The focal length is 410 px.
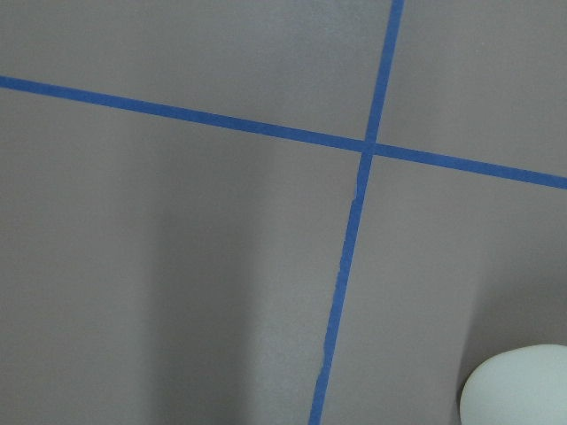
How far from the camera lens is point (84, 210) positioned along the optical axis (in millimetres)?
360

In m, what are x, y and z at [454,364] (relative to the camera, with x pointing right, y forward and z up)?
(0.148, 0.358, -0.134)

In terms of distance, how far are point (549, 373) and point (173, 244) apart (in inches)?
13.45

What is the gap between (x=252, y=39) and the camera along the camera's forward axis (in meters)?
0.351

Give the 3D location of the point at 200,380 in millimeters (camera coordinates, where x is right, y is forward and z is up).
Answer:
(-74, 363, -150)

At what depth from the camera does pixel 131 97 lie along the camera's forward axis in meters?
0.355

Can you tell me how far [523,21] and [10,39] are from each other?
0.442m

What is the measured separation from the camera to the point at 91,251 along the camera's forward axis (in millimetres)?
361

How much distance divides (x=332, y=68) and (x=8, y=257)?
0.330m

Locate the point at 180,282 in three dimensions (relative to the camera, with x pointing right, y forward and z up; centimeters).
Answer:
(-9.2, 36.0, -6.2)

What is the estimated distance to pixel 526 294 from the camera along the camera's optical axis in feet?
1.160

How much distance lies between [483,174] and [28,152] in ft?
1.297

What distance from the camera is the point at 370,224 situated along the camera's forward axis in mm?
354

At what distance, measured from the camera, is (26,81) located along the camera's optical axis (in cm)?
35.7

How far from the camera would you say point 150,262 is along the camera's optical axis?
36.0cm

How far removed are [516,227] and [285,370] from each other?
23.5 cm

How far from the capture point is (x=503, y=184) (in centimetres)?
35.0

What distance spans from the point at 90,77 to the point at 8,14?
92mm
